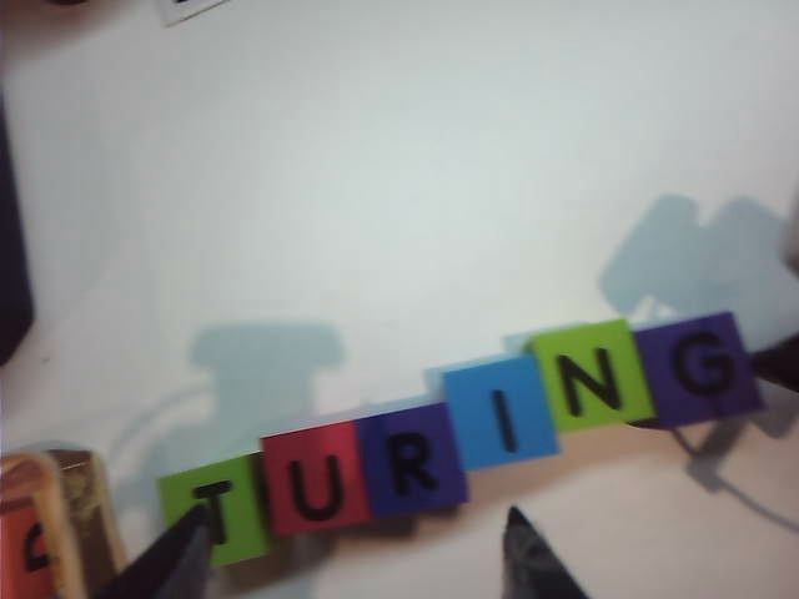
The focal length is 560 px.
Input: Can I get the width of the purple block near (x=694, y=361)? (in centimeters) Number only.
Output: 4.8
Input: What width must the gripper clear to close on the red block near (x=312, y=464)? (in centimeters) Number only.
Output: 5.0
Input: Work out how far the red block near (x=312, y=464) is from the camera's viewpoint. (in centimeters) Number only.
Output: 29.3
